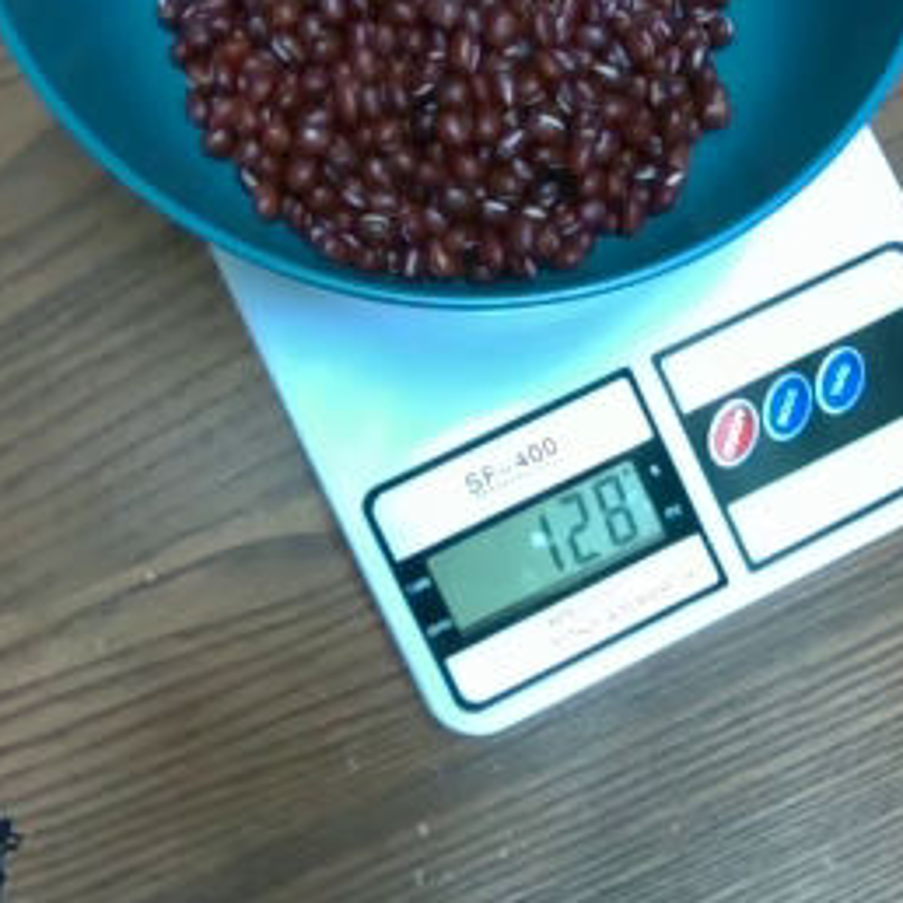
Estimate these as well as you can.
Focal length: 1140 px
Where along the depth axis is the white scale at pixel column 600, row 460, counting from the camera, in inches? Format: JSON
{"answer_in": 10.2}

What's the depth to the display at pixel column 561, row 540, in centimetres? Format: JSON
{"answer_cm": 25.9}

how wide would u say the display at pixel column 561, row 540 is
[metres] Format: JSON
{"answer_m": 0.019}

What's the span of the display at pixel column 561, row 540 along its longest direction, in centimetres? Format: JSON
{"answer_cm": 5.2}

